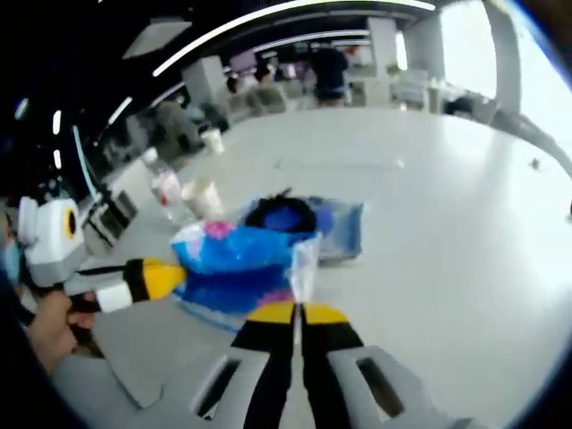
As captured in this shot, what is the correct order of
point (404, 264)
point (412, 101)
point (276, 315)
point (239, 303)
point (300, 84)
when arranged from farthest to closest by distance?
point (300, 84), point (412, 101), point (404, 264), point (239, 303), point (276, 315)

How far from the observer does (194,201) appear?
0.920 ft

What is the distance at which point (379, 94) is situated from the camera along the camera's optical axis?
219.0 centimetres

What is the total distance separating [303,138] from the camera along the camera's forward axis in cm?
55.7

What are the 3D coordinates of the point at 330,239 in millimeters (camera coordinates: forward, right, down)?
(258, 50, 28)

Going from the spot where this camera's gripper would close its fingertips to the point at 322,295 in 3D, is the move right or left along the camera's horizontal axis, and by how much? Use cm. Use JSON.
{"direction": "right", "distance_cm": 2.2}

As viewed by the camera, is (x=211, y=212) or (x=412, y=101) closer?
(x=211, y=212)

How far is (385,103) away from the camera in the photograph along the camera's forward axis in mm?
2248

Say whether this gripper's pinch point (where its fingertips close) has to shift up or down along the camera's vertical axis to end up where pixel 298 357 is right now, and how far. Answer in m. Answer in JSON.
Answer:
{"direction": "down", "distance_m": 0.089}

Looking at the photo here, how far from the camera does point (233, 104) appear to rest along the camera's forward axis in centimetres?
232.2

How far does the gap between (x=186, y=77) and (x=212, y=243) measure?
5.635 meters

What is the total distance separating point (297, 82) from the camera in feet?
8.742

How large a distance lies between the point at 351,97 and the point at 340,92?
0.577 m

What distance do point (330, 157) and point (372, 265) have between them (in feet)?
0.973

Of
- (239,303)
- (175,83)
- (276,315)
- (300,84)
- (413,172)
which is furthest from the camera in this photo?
(175,83)

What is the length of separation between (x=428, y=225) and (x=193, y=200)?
37.5 cm

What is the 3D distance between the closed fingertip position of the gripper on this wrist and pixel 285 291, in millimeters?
19

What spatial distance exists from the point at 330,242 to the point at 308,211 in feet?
0.195

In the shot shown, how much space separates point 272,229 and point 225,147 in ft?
1.807

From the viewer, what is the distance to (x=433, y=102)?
186.5 cm

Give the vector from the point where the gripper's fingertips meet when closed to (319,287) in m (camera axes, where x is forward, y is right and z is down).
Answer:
(0.090, 0.020, 0.028)

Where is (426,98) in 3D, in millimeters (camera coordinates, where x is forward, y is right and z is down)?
(1929, 2026, -1824)

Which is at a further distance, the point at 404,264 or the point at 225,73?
the point at 225,73

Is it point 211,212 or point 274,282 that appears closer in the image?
point 274,282

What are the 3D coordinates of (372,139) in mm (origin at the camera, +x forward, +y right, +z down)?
(476, 223, -223)

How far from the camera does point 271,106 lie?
2160mm

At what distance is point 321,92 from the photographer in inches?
80.45
